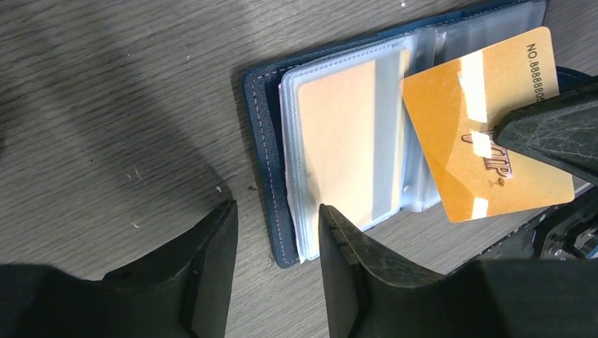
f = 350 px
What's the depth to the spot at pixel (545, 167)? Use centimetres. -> around 15.7 cm
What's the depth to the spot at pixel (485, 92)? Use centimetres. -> around 14.5 cm
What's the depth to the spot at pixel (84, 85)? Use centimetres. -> around 10.2 cm
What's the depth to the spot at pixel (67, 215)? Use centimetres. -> around 11.9 cm
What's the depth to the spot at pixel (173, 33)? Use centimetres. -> around 10.7 cm
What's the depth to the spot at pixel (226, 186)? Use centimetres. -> around 14.4 cm
